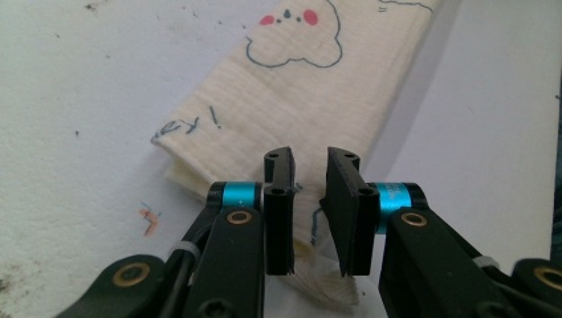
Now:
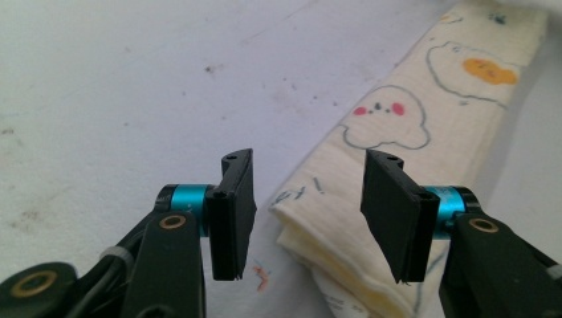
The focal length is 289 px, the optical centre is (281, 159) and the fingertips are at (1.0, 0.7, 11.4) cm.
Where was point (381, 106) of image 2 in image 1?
[291, 14]
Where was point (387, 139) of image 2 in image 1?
[296, 55]
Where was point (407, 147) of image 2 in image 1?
[318, 65]
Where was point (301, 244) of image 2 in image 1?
[191, 180]
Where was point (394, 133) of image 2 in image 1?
[304, 47]
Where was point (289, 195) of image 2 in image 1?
[179, 127]
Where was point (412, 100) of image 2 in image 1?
[327, 6]
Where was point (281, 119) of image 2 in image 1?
[178, 50]
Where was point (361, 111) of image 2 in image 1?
[268, 21]
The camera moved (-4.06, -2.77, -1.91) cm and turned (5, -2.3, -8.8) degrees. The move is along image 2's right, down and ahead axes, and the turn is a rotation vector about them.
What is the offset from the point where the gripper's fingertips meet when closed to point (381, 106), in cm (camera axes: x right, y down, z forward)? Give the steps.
Same point in image 1: (291, 14)
Lens distortion: small
With the camera's turn undone = (291, 14) rotated by (-5, 2.3, 8.8) degrees = (321, 48)
Shift in x = 321 - 381 = -60 px
Pixels from centre = 321 - 281 = 40 px
Depth = (focal length × move right - pixels from centre × move ahead) / shift = (289 × (-4.06) - 40 × (-1.91)) / (-60) = (-1173.34 - (-76.4)) / (-60) = -1096.94 / (-60) = 18.3 cm
Right of the camera = (x - centre x) × depth / focal length = (381 - 281) × 18.3 / 289 = 6.3 cm
Down from the camera = (y - centre y) × depth / focal length = (106 - 159) × 18.3 / 289 = -3.4 cm
Offset = (right, down, depth) - fingertips = (6.3, -3.4, 18.3) - (1.0, 0.7, 11.4) = (5.3, -4.1, 6.9) cm
If I closed now, would that point be between the fingertips? no
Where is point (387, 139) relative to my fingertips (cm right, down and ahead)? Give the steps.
Same point in image 1: (296, 55)
Lens distortion: small
With the camera's turn undone = (296, 55) rotated by (-5, 2.3, 8.8) degrees = (321, 87)
Shift in x = 321 - 387 = -66 px
Pixels from centre = 321 - 281 = 40 px
Depth = (focal length × move right - pixels from centre × move ahead) / shift = (289 × (-4.06) - 40 × (-1.91)) / (-66) = (-1173.34 - (-76.4)) / (-66) = -1096.94 / (-66) = 16.6 cm
Right of the camera = (x - centre x) × depth / focal length = (387 - 281) × 16.6 / 289 = 6.1 cm
Down from the camera = (y - centre y) × depth / focal length = (139 - 159) × 16.6 / 289 = -1.1 cm
Offset = (right, down, depth) - fingertips = (6.1, -1.1, 16.6) - (1.0, 0.7, 11.4) = (5.1, -1.8, 5.2) cm
If I closed now, would that point be between the fingertips? no
